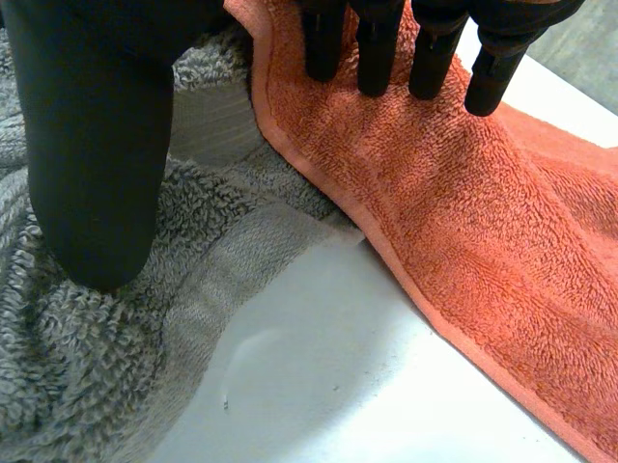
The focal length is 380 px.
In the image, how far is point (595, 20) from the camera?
52.9cm
